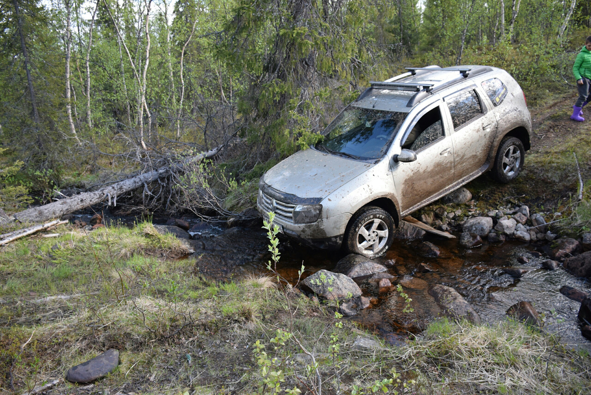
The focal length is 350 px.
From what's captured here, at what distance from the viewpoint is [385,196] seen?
4996 mm

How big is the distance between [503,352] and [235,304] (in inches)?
103

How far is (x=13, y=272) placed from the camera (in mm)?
4922

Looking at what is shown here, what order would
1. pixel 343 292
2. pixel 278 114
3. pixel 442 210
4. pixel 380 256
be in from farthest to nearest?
pixel 278 114, pixel 442 210, pixel 380 256, pixel 343 292

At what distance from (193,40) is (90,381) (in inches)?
739

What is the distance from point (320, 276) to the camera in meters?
3.99

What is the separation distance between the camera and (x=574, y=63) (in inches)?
301

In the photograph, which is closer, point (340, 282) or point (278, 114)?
point (340, 282)

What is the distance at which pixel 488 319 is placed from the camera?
3930mm

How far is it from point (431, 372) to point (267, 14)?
22.6ft

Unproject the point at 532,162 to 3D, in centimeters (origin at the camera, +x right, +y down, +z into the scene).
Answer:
(459, -69, 681)

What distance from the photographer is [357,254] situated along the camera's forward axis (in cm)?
509

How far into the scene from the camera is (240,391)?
9.07 ft

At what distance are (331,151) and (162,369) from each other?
3859 mm

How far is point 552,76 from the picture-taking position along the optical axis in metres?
9.98

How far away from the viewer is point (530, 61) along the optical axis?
1112 centimetres

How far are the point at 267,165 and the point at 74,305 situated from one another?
488 centimetres

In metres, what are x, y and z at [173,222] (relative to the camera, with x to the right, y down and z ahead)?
(-2.66, 0.54, 7.66)

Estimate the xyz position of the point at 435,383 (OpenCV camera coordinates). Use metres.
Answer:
(1.11, 1.48, 2.79)

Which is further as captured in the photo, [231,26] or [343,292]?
[231,26]

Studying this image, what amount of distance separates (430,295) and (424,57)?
15.4m

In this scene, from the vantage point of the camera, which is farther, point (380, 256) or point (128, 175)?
point (128, 175)

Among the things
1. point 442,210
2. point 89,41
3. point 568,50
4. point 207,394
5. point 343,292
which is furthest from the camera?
point 89,41
